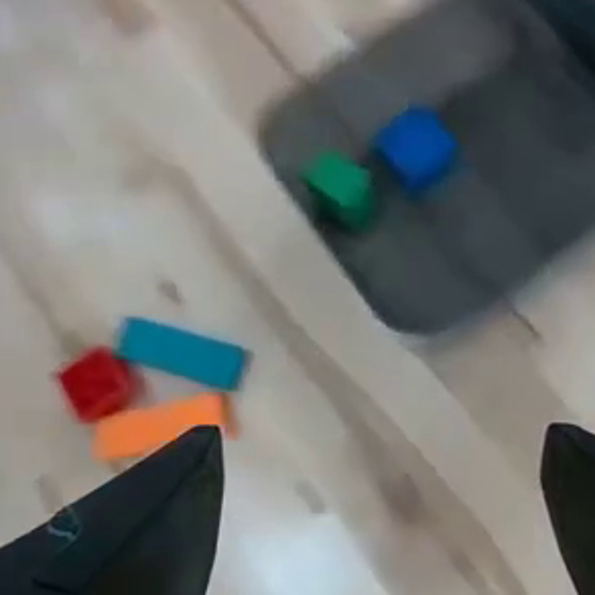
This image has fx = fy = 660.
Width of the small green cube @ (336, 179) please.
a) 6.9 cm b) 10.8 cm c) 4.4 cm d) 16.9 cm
c)
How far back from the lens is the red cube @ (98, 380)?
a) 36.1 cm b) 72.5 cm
a)
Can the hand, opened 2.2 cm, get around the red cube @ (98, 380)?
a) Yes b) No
b)
